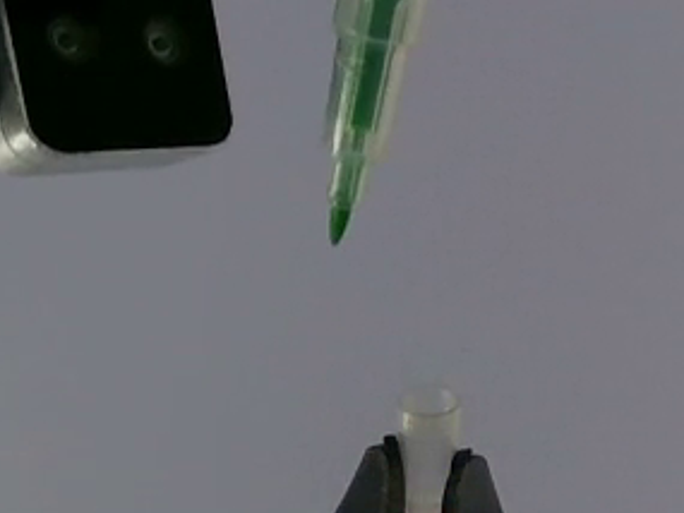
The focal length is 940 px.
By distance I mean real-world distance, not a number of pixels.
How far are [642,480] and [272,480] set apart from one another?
0.25m

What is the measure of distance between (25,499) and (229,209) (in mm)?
239

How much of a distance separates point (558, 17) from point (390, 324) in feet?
0.81

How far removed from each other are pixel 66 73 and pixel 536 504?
0.50 meters

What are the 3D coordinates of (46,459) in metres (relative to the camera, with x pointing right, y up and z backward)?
(-0.197, -0.138, -0.654)

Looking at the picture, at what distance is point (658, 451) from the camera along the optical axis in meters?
0.60

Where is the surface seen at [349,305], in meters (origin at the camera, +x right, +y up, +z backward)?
(0.006, -0.034, -0.648)

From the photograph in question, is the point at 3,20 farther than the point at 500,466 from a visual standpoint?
No

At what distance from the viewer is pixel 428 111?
2.193 feet

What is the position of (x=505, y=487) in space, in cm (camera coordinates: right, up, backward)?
(10.8, -15.4, -60.8)

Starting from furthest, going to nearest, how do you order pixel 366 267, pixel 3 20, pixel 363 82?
1. pixel 366 267
2. pixel 3 20
3. pixel 363 82

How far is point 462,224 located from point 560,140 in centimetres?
9.1

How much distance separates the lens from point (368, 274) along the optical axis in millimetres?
651

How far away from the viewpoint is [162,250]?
0.68 meters

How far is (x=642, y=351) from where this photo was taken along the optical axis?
2.013 feet

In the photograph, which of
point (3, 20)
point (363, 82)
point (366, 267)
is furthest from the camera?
point (366, 267)

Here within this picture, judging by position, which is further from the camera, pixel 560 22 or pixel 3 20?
pixel 560 22

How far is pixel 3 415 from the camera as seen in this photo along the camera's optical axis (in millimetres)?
663

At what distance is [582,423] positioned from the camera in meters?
0.61

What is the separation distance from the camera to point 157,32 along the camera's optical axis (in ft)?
0.60

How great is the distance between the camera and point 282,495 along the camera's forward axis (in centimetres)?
63.0

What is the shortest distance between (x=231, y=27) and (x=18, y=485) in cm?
34.9

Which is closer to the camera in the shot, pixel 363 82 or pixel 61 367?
pixel 363 82
